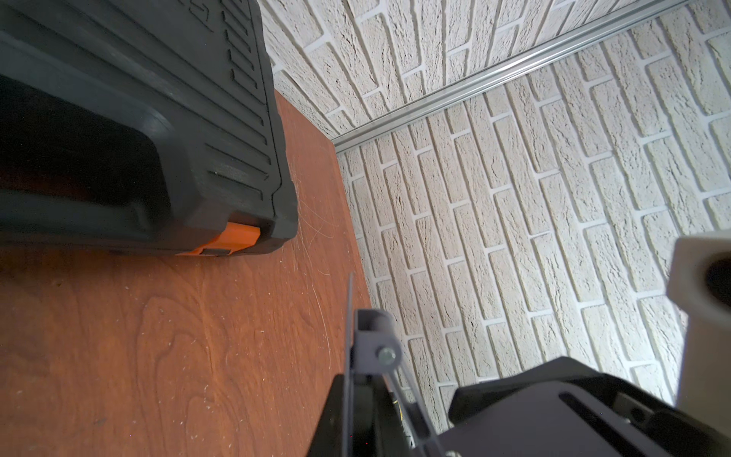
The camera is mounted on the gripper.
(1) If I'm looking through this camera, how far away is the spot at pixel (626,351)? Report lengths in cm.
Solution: 49.1 centimetres.
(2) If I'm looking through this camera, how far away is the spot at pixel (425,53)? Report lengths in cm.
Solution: 50.5 centimetres.
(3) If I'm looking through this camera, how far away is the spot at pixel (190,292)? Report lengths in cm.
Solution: 20.5 centimetres.
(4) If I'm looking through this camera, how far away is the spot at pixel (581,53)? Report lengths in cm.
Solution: 55.4 centimetres.
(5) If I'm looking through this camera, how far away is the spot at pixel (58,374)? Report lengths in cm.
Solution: 13.0 centimetres.
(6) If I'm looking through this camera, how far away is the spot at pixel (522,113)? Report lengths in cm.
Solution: 58.4 centimetres.
